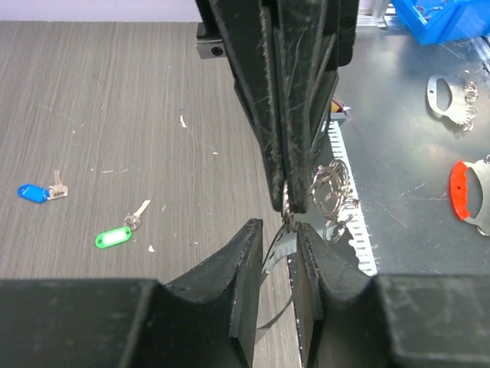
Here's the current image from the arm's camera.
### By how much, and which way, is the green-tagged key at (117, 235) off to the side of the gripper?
Left: 23.3 cm.

